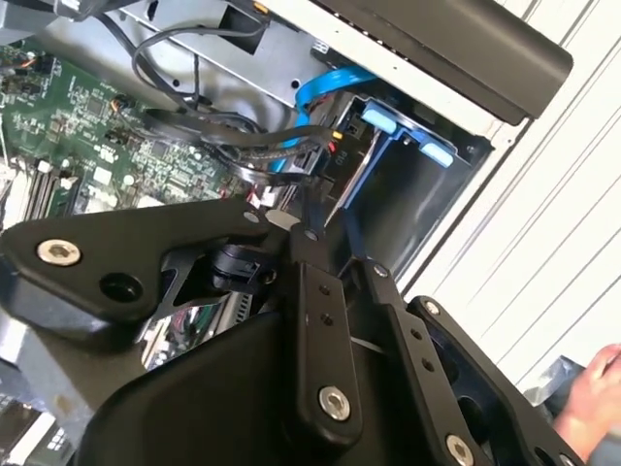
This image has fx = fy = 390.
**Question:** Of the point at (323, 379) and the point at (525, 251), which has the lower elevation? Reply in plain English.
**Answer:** It's the point at (525, 251).

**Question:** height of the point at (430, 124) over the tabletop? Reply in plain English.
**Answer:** It's 149 mm up.

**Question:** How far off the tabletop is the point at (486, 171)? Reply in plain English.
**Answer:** It's 162 mm up.

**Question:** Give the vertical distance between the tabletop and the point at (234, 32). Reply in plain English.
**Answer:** It's 99 mm up.

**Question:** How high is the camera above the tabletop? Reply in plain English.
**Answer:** The camera is at 336 mm.

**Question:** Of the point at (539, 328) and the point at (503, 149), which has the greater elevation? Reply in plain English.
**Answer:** It's the point at (503, 149).

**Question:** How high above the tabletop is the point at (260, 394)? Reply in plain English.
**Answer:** It's 285 mm up.

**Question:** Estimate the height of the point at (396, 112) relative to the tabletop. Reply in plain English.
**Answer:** Its height is 149 mm.

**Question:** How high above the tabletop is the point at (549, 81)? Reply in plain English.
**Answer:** Its height is 165 mm.

